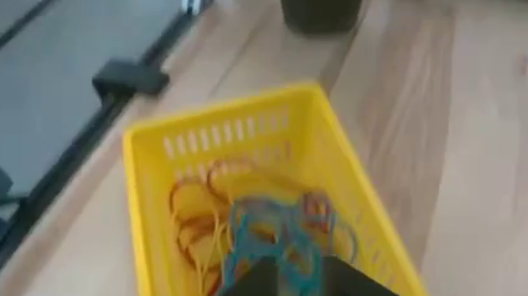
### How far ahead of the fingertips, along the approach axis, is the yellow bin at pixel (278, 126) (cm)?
15.0 centimeters or so.

